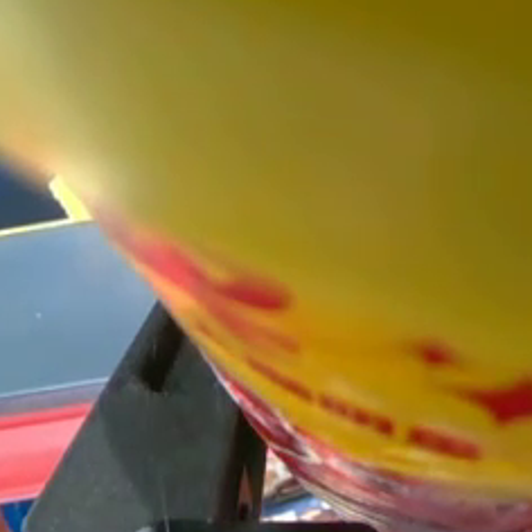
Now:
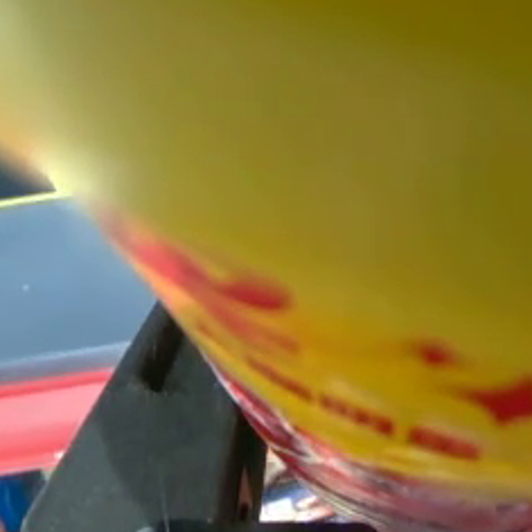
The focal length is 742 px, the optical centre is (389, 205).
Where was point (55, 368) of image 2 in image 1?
[69, 398]
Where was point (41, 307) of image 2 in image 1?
[55, 337]
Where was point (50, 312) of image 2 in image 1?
[64, 341]
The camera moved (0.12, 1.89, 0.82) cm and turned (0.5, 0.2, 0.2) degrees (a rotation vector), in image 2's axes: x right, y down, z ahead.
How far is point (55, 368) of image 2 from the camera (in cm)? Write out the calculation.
Match in image 1: (69, 398)
Lens distortion: small
Without the rotation = (69, 398) rotated by (-0.5, -0.2, -0.2) degrees = (66, 406)
Shift in y = 406 - 368 = 38 px
Pixels from centre = 406 - 205 = 201 px
Depth = (focal length * move down - pixels from centre * move ahead) / shift = (742 * 1.89 - 201 * 0.82) / 38 = (1402.38 - 164.82) / 38 = 1237.56 / 38 = 32.6 cm
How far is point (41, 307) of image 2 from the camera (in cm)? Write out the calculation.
Match in image 1: (55, 337)
Lens distortion: small
Without the rotation = (55, 337) rotated by (-0.5, -0.2, -0.2) degrees = (52, 345)
Shift in y = 345 - 307 = 38 px
Pixels from centre = 345 - 205 = 140 px
Depth = (focal length * move down - pixels from centre * move ahead) / shift = (742 * 1.89 - 140 * 0.82) / 38 = (1402.38 - 114.8) / 38 = 1287.58 / 38 = 33.9 cm
